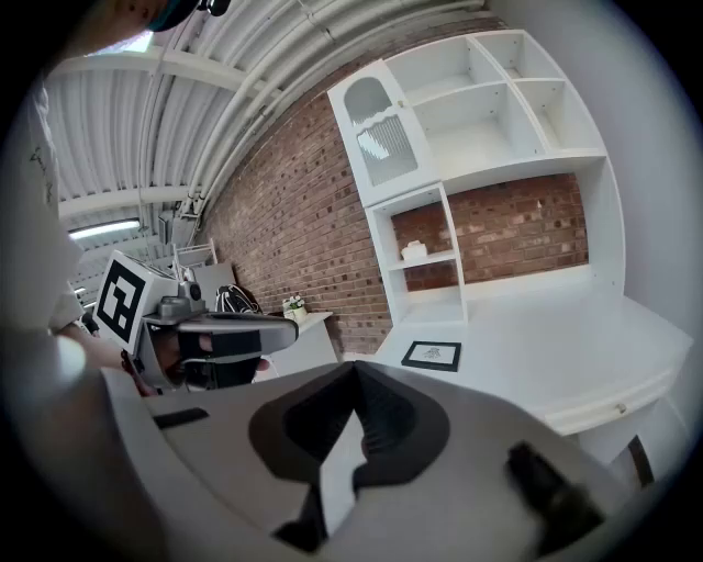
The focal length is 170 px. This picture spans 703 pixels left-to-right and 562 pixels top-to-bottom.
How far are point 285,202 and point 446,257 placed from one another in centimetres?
128.2

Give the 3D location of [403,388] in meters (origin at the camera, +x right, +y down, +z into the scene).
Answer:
(0.022, 0.050, 0.067)

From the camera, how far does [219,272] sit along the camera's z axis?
175.9 cm

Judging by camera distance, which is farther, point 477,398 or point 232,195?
point 232,195

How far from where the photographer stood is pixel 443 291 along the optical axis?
76.5 cm

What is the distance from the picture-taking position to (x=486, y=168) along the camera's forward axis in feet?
1.28

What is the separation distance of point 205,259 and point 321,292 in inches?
114.24

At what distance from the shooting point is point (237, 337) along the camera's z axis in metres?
0.11

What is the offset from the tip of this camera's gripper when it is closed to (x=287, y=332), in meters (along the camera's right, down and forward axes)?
(-0.055, -0.007, 0.033)

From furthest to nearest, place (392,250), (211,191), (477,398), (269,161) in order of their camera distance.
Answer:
(211,191), (269,161), (392,250), (477,398)

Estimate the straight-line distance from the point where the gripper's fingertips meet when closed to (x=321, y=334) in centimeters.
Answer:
108.8

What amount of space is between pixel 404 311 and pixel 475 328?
32.7cm

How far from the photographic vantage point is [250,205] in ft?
4.89

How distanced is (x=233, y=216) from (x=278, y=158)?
1051 millimetres

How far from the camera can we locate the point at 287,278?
1.43 meters

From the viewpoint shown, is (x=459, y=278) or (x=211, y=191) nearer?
(x=459, y=278)

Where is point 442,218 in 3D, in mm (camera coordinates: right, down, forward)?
(436, -312, 764)

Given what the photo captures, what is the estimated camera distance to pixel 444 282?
832 mm

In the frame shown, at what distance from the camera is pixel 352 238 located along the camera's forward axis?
1037mm

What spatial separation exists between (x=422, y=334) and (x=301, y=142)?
1.50 m

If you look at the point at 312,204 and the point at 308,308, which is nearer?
the point at 312,204

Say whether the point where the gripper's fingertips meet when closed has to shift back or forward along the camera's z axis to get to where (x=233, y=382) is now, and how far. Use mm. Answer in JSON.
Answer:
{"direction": "forward", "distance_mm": 27}

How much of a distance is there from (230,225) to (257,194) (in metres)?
0.80

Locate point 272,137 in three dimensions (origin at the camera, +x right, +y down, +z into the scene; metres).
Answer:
(-0.766, -1.312, 1.156)

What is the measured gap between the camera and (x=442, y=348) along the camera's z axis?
43.9cm

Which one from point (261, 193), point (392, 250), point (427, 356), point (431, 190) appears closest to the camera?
point (427, 356)

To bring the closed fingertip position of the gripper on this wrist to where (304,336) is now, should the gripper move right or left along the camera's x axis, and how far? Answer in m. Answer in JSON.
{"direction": "left", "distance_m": 0.329}
